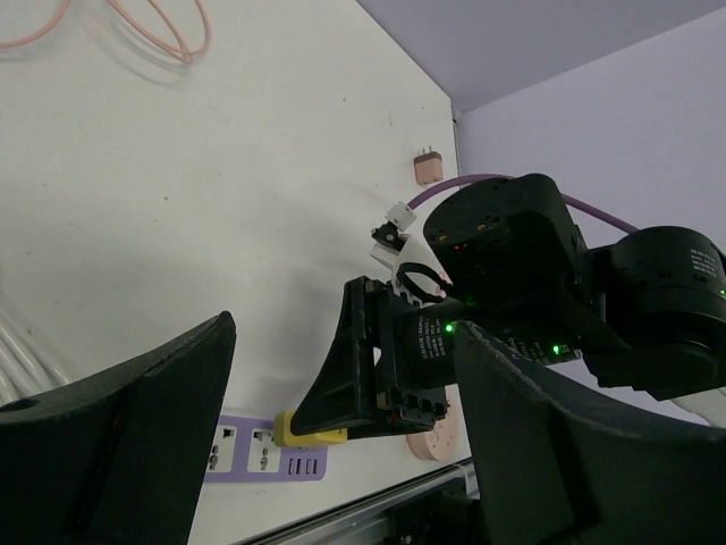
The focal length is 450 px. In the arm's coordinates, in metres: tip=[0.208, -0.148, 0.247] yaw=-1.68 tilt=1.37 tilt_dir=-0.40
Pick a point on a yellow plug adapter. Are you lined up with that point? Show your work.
Yellow plug adapter: pixel (286, 437)
Where the gripper would land if lowered vertically: (55, 371)
Offset right in the image: about 0.150 m
Offset up in the image: about -0.039 m
Image right, in the arm's axes = (cos(yaw), sin(yaw)) = (cos(-1.68), sin(-1.68)) = (-0.109, -0.994)
Image up, in the arm's axes = (-sin(yaw), cos(yaw)) = (0.994, -0.109)
Move = offset right * image right + offset up * image up = 0.150 * (-0.109, -0.994) + (-0.039) * (0.994, -0.109) = (-0.055, -0.145) m
Goal = tip + move = (0.208, -0.148) + (-0.055, -0.145) = (0.153, -0.293) m
Length of the move = sqrt((-0.055)^2 + (-0.145)^2) = 0.155 m
Lined up (within 0.02 m)? 0.155 >= 0.02, so no
